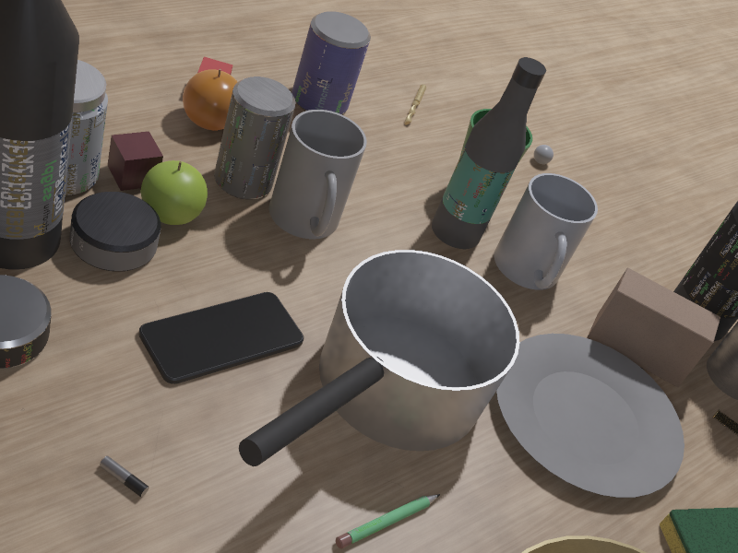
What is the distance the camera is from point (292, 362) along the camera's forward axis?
954 millimetres

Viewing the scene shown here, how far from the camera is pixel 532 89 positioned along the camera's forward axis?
1.012 metres

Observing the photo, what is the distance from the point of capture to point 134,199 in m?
0.999

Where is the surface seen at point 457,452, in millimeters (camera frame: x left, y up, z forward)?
(-82, -164, 933)

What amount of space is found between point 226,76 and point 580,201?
0.424 meters

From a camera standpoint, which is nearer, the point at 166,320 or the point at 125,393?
the point at 125,393

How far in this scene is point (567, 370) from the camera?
1.045 metres

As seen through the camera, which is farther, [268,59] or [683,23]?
[683,23]

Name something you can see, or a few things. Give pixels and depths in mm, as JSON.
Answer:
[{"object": "bottle", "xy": [488, 161], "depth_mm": 1057}, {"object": "ball", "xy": [543, 154], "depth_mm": 1291}]

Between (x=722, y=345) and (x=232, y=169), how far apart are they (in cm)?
56.6

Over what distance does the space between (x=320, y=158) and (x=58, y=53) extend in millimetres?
295

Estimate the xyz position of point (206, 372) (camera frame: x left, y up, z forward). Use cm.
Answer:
(14.8, -8.8, 91.0)

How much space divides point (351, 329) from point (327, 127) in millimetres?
288

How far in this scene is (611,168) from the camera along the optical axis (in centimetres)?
135.0

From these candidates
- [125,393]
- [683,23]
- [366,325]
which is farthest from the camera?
[683,23]

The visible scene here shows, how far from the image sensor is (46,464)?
80.6cm

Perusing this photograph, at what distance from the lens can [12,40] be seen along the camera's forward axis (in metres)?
0.775

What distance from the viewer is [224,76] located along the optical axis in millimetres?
1137
